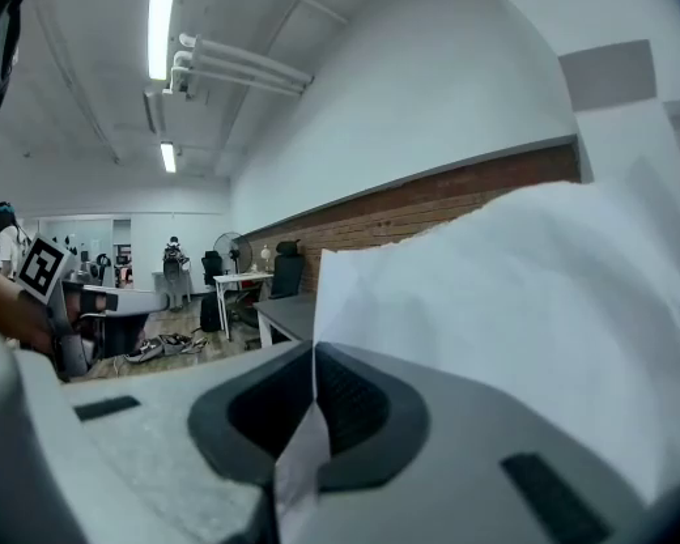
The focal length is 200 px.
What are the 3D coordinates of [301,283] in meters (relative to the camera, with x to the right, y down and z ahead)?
(-0.451, 0.135, 2.293)

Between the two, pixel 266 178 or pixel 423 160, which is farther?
pixel 266 178

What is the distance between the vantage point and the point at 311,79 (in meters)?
1.451

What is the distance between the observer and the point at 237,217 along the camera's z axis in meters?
3.911

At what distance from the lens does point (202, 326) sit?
2.348 meters

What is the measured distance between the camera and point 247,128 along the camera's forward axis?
252.7 centimetres

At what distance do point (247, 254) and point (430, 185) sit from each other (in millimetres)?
3295

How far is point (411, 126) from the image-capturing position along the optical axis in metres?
0.909

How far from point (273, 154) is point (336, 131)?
4.317ft

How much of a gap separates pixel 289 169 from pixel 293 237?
31.94 inches

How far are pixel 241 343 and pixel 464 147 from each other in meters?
2.695

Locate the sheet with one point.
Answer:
[525, 307]

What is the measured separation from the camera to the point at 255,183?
2.855 m

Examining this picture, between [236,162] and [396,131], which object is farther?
[236,162]

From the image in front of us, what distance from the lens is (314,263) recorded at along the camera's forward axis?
204.5cm

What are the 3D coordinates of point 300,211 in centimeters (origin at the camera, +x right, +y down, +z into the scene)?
(-40.2, -61.4, 190.0)

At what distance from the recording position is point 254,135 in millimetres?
2743

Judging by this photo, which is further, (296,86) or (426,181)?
(296,86)
